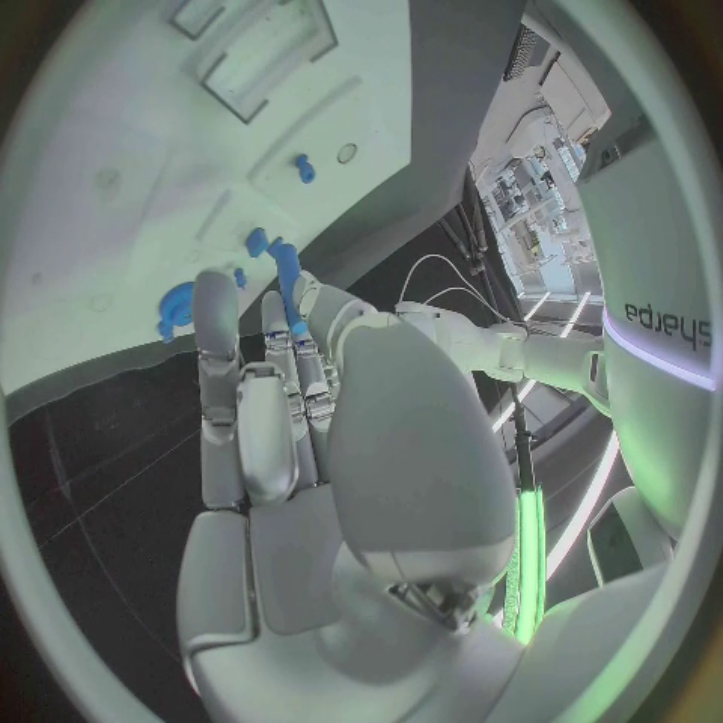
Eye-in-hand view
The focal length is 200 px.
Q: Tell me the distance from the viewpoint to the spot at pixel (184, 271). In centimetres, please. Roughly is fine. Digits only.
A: 16
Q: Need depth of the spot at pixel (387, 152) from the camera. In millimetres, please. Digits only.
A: 191
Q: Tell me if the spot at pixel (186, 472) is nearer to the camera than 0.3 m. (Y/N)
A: N
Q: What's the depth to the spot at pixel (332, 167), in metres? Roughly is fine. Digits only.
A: 0.17
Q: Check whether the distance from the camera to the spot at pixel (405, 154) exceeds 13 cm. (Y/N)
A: Y
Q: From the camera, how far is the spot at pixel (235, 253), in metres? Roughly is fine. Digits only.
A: 0.19
